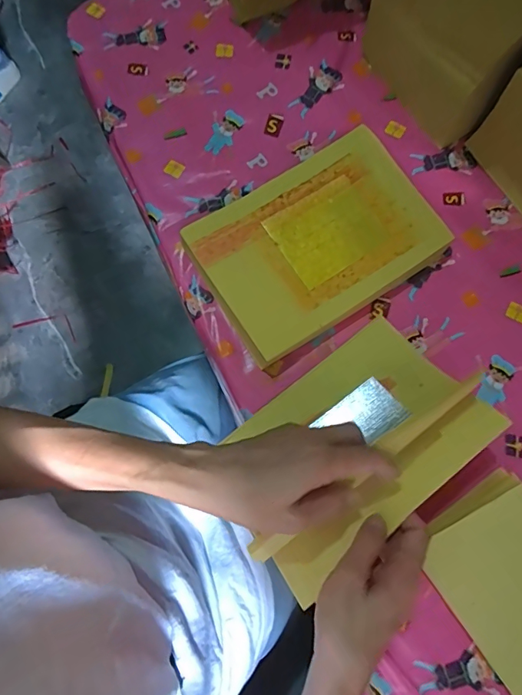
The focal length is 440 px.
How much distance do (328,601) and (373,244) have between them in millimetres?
320

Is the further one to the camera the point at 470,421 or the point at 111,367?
the point at 111,367

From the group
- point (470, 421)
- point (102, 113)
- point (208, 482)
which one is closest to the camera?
point (208, 482)

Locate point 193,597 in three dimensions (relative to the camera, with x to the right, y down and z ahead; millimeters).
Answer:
(-67, 251, 439)

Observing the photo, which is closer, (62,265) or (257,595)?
(257,595)

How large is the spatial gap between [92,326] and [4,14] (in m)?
1.14

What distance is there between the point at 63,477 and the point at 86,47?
0.50m

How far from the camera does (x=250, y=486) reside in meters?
0.29

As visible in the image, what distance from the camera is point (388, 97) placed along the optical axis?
510 millimetres

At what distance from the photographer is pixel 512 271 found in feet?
1.51

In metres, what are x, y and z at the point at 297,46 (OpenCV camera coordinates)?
(0.043, -0.358, 0.520)

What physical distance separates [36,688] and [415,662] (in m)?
0.31

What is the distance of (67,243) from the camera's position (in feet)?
4.24

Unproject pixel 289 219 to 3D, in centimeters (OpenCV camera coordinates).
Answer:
(3.0, -13.1, 44.9)

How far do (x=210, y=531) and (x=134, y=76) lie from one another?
21.63 inches

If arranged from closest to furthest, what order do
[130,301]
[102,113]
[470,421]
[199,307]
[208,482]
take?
[208,482] → [470,421] → [199,307] → [102,113] → [130,301]

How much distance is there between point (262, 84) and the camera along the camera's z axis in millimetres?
509

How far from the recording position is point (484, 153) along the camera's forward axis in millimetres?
481

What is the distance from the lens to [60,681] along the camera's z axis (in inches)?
8.40

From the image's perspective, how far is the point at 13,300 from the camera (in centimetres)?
124.8

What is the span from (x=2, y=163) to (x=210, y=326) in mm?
1233

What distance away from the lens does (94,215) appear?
4.233 feet

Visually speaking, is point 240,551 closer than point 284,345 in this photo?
No
